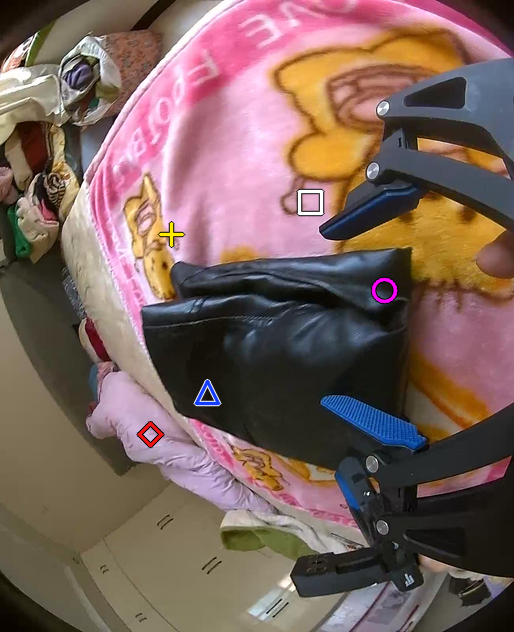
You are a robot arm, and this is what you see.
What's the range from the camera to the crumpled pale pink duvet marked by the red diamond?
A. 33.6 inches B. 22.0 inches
A

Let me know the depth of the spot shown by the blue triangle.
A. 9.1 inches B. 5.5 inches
A

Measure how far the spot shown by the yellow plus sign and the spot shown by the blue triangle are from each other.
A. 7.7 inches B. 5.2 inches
A

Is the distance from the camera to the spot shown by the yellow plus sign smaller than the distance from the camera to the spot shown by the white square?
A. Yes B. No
B

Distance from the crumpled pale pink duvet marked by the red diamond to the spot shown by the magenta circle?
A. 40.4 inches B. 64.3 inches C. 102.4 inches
A

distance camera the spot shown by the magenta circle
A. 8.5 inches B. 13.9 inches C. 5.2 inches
C

